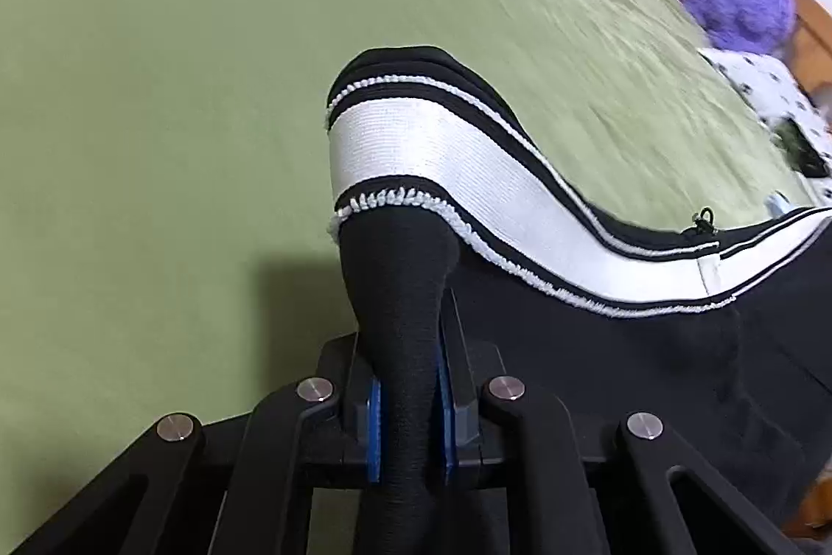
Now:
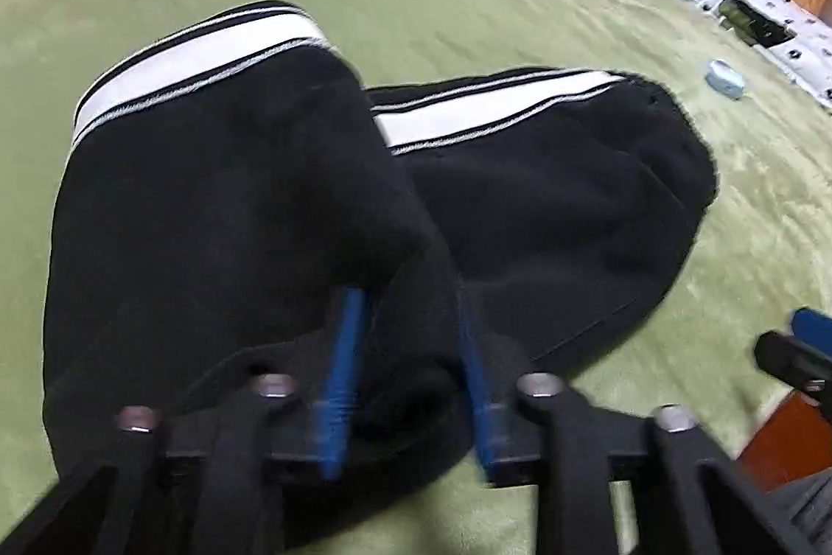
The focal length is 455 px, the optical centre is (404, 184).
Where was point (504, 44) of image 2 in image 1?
[640, 134]
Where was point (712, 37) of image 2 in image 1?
[769, 157]
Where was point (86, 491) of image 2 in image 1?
on the gripper
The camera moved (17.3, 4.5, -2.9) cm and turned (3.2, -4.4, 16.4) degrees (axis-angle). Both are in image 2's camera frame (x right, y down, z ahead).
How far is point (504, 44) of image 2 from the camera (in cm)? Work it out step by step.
In image 1: (640, 134)
Lens distortion: too large to triangulate
Depth ≈ 49.0 cm
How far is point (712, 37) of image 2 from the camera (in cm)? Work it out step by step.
In image 1: (769, 157)
Lens distortion: too large to triangulate
Depth ≈ 69.8 cm
